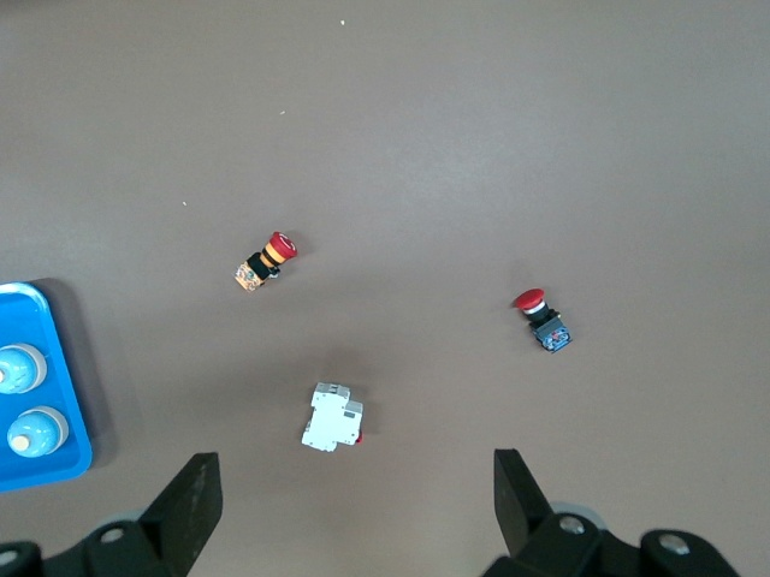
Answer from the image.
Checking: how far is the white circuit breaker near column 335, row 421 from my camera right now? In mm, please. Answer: 586 millimetres
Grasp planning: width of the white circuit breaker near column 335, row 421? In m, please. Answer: 0.061 metres
